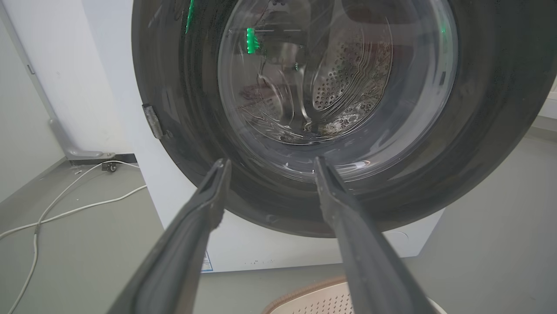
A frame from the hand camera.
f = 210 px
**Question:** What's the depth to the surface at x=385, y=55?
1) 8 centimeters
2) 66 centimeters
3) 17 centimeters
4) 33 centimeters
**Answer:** 4) 33 centimeters

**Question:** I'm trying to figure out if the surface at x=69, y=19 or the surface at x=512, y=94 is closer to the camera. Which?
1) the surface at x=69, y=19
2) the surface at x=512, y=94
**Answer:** 2) the surface at x=512, y=94

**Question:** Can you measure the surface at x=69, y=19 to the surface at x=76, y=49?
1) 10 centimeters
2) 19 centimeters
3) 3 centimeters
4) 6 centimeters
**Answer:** 1) 10 centimeters

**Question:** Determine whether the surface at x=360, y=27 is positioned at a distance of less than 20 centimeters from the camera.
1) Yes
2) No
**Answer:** 2) No

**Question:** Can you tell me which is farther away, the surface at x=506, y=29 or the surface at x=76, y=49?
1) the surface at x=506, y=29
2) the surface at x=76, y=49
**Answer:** 2) the surface at x=76, y=49

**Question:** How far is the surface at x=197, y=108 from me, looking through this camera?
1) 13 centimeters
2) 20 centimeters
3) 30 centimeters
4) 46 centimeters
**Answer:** 3) 30 centimeters

